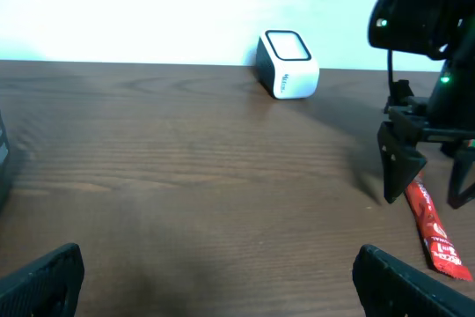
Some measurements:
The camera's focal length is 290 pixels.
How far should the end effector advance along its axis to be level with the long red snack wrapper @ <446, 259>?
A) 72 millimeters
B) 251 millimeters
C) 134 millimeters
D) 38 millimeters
C
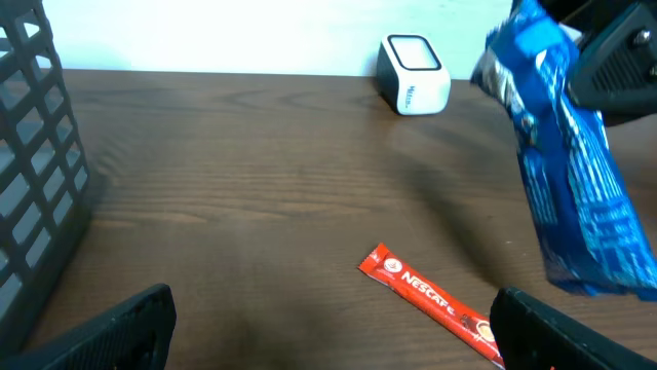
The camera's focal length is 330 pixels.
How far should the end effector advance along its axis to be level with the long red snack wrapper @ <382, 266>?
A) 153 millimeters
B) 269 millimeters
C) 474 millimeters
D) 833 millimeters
A
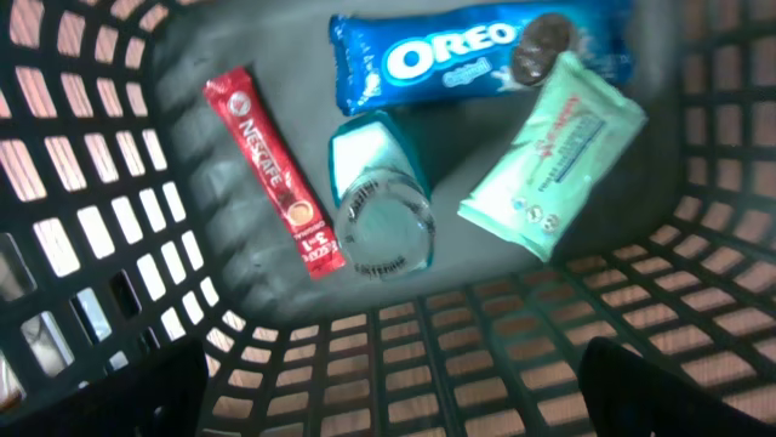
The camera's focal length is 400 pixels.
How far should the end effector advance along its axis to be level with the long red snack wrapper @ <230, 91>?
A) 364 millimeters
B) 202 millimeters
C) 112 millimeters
B
